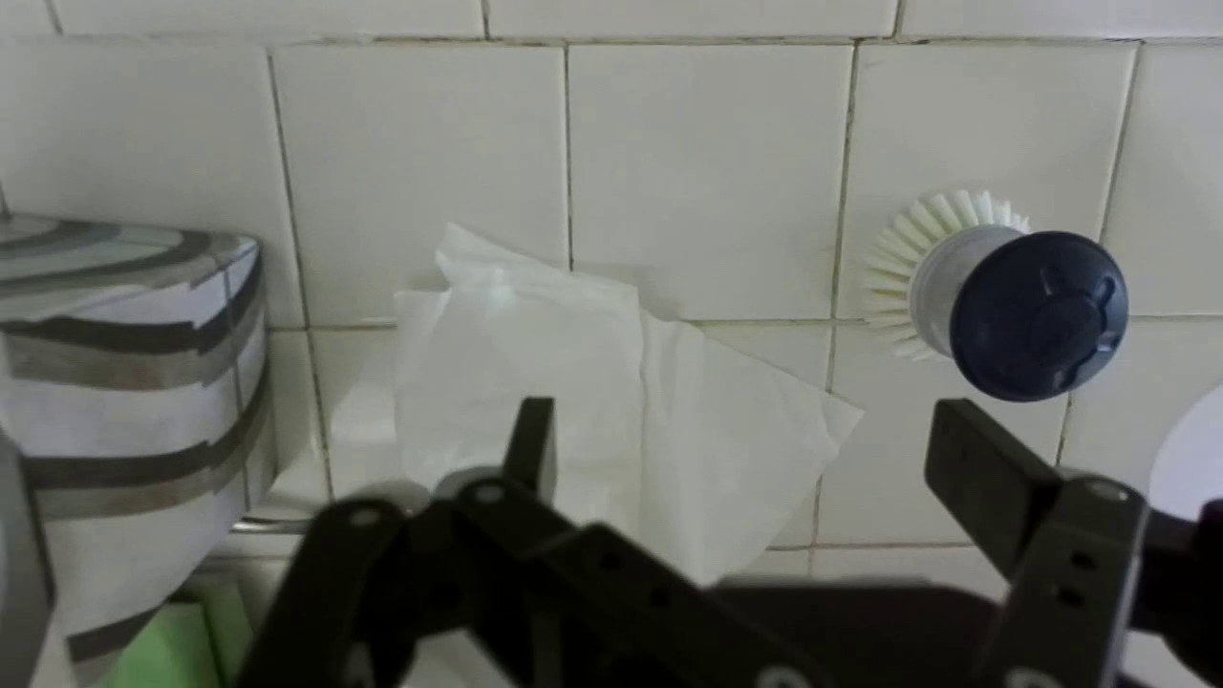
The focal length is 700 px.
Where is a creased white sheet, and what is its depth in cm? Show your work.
Location: (526, 382)
Opposite edges: (399, 341), (815, 487)
Span in pixels = √((815 - 399)² + (487 - 341)²) = 441 px
True span ≈ 19.8 cm
Distance from the camera = focal length · true span / span in pixels = 700 · 19.8 / 441 = 31.4 cm
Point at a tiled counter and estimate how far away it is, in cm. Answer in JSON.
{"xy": [711, 172], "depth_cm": 28.0}
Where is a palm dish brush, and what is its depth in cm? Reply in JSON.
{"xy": [1042, 316], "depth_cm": 22.2}
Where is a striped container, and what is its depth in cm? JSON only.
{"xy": [133, 382], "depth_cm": 20.7}
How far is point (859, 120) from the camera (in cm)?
27.5
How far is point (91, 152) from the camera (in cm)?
27.0
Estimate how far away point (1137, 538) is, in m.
0.101
